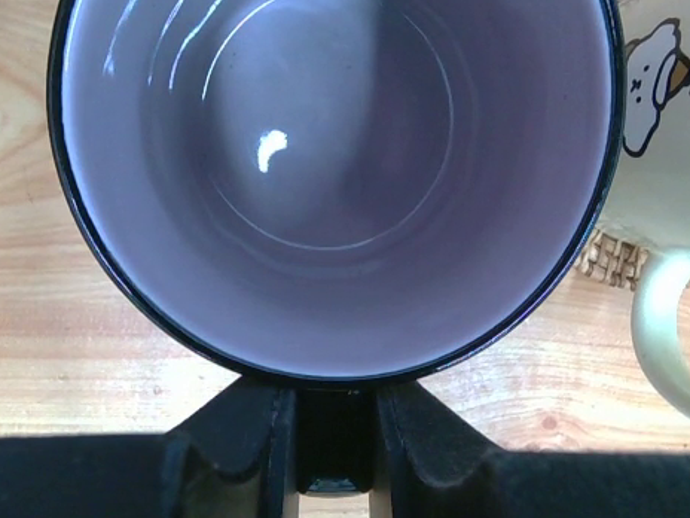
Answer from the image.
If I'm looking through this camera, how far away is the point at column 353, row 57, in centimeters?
It's about 14 cm away.
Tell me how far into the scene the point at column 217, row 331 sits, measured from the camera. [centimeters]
The camera is 10 cm from the point at column 217, row 331.
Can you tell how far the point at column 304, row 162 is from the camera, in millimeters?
Estimated at 147 mm.
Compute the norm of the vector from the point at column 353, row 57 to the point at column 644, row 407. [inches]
The distance is about 6 in.
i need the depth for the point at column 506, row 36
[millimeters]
Looks like 113 mm.
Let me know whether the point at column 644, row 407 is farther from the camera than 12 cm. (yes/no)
yes
